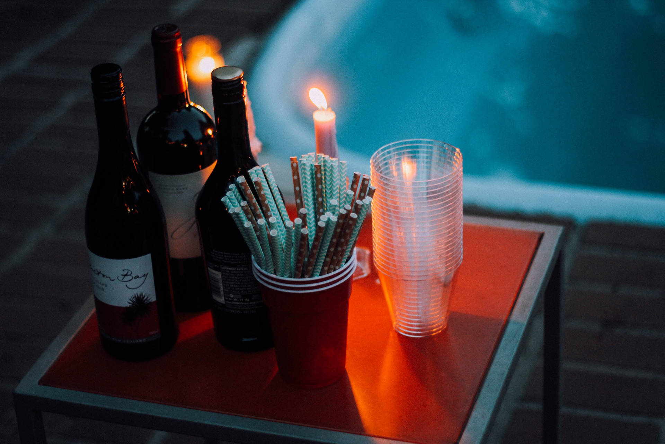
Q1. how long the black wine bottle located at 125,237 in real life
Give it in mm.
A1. 295

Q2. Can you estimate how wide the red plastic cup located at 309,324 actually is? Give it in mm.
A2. 102

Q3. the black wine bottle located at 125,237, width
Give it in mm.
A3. 78

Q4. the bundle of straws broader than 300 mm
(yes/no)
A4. No.

